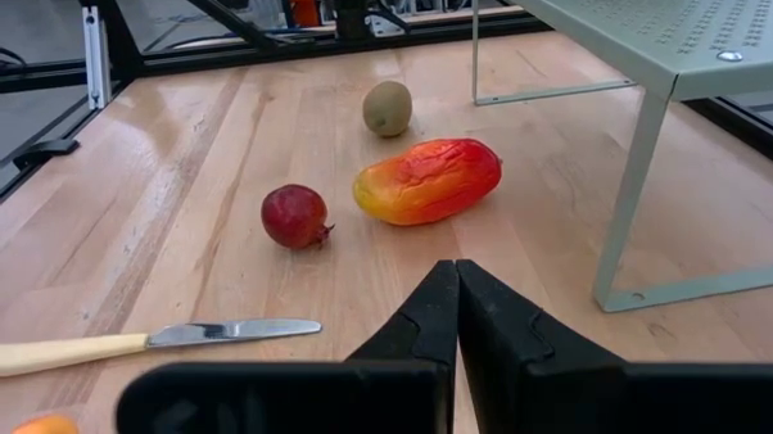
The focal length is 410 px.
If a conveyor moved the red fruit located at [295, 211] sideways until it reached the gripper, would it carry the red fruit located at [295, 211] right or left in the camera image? right
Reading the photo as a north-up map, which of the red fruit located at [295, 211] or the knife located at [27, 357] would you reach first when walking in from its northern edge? the red fruit
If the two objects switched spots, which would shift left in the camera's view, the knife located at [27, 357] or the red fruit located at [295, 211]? the red fruit
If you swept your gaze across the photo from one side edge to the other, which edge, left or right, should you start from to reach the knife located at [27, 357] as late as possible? right
